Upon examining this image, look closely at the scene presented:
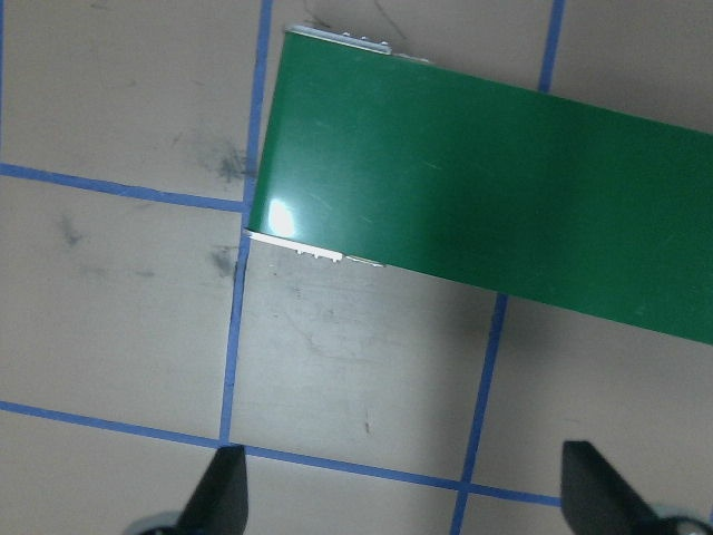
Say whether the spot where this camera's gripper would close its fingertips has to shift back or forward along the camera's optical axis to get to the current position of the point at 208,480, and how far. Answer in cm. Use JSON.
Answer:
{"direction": "back", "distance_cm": 3.6}

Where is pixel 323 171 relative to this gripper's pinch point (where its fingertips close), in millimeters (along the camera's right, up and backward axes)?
(-41, 131, -232)

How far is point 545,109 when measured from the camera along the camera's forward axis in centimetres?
37.7

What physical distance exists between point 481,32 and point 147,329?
0.406 m

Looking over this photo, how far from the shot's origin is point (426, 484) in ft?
1.666

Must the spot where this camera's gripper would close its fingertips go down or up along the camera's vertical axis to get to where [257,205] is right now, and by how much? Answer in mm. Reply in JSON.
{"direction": "up", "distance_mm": 106}

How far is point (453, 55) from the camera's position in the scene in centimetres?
43.7

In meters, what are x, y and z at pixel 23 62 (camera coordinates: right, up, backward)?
(-0.303, 0.183, -0.460)

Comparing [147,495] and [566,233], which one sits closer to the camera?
[566,233]

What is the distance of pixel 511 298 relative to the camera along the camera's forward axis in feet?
1.544

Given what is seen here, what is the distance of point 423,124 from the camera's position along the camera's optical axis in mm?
383

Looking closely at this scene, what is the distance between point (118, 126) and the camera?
1.524 feet

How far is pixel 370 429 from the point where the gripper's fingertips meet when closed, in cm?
35.5

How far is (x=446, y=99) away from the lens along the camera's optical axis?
0.379 metres

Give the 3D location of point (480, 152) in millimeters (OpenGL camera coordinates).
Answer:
(89, 85, -384)

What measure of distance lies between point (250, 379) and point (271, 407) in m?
0.035

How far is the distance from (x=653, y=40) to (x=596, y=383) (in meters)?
0.303

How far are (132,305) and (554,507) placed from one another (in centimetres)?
45.5

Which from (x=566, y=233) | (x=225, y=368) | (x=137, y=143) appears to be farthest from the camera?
(x=225, y=368)

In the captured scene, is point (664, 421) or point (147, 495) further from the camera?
point (147, 495)

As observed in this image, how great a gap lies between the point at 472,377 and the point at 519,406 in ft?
0.173

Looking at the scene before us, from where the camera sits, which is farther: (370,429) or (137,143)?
(370,429)

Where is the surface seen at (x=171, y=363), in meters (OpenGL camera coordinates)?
(-0.185, -0.095, -0.502)

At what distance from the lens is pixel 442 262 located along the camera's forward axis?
0.399 metres

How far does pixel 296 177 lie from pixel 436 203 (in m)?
0.108

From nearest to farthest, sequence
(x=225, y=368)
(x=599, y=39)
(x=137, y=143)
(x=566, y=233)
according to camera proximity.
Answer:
(x=566, y=233), (x=599, y=39), (x=137, y=143), (x=225, y=368)

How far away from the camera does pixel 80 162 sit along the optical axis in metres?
0.473
